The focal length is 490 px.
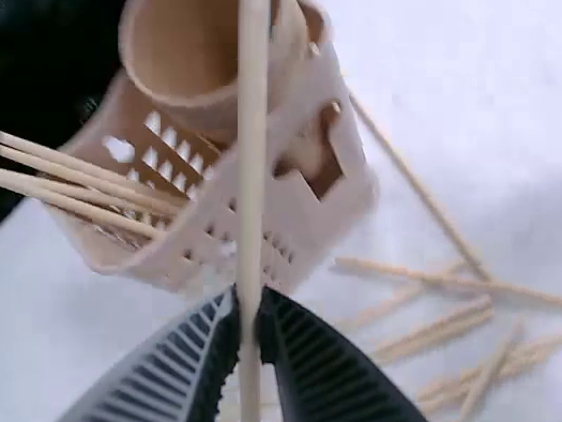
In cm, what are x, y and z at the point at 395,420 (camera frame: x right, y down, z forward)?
(2.1, 3.8, 9.0)

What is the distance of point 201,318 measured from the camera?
119 millimetres

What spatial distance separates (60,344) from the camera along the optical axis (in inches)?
13.95

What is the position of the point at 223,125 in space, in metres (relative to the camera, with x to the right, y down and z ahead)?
(-0.023, -0.034, 0.196)

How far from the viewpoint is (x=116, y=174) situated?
9.28 inches

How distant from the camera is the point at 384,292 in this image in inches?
12.05

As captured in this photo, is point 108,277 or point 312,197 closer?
point 312,197

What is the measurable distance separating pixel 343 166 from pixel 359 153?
0.57 inches

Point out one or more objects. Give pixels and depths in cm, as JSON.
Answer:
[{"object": "basket", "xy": [309, 197], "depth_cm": 26.2}, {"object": "cup", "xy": [196, 54], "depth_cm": 22.8}]

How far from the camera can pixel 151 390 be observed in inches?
3.72

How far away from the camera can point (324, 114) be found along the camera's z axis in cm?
22.7

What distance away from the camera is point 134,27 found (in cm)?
20.3

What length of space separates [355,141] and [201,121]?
100 millimetres

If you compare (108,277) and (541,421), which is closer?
(541,421)

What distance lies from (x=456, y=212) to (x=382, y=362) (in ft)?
0.337

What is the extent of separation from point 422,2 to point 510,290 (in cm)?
20.4

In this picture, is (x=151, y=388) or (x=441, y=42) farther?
(x=441, y=42)

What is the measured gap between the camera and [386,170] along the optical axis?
325 millimetres
